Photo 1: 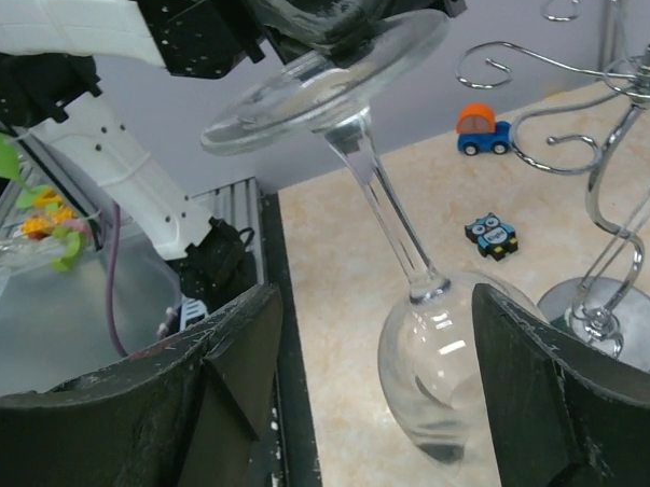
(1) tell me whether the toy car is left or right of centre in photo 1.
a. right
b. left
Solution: a.
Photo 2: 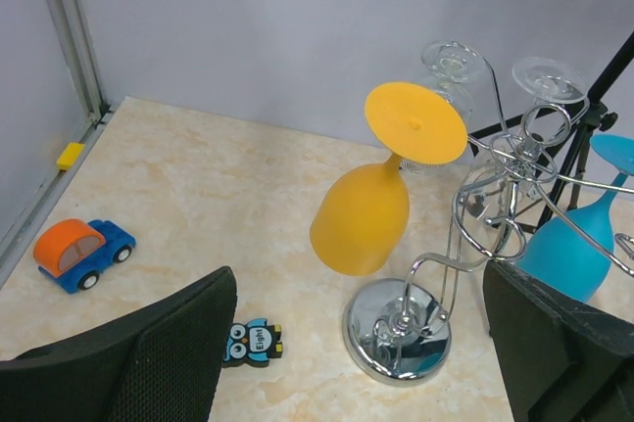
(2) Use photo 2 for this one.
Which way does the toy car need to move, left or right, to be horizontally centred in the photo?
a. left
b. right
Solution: b.
